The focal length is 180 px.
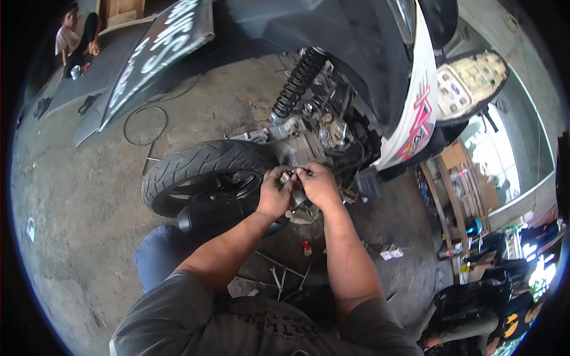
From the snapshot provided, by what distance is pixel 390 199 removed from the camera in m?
1.35

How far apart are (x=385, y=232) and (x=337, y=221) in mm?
1096

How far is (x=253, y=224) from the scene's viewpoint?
38.0 centimetres

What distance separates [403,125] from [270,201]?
0.32 m

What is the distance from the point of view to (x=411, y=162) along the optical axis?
2.615 feet

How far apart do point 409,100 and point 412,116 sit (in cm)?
4.1

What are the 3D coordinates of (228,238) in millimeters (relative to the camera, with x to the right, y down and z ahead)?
(-129, 122, 343)

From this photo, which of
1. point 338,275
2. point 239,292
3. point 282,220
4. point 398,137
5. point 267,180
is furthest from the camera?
point 239,292

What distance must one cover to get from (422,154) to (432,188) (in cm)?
117.2

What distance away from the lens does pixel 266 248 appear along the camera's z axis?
0.81m

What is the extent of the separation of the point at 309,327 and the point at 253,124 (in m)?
1.05

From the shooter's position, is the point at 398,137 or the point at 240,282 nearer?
the point at 398,137

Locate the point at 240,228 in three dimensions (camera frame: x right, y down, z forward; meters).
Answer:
(-0.108, 0.105, 0.366)

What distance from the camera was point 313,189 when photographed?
0.39 meters

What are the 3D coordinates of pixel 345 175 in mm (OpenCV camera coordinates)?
(171, -11, 565)

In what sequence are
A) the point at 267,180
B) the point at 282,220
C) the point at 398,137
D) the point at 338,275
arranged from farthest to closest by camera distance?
the point at 282,220 → the point at 267,180 → the point at 338,275 → the point at 398,137

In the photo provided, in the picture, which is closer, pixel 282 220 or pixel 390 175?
pixel 282 220

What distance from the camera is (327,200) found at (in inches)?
14.90

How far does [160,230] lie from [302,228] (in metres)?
0.72

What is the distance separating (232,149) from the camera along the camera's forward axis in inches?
15.93

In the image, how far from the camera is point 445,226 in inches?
54.44

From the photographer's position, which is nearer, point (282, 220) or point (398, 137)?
point (398, 137)

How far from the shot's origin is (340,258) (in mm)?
338
